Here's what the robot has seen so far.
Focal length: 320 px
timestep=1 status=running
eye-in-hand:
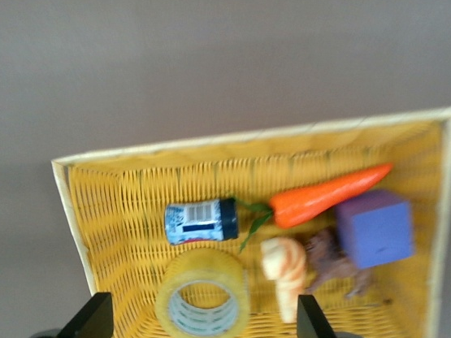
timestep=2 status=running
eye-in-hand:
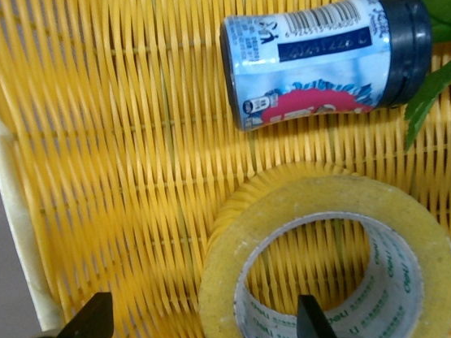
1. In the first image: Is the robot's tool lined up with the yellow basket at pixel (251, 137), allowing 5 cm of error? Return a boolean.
False
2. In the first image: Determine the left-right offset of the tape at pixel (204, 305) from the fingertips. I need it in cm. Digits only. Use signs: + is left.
2.0
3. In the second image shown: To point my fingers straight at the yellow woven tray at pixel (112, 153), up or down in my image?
up
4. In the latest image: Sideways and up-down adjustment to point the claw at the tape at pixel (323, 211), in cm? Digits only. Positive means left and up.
[-4.8, 5.4]
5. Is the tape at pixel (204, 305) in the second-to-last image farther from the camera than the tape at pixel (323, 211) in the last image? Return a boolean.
True
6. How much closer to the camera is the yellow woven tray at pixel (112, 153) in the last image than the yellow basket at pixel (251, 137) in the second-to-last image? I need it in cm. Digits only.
11.7
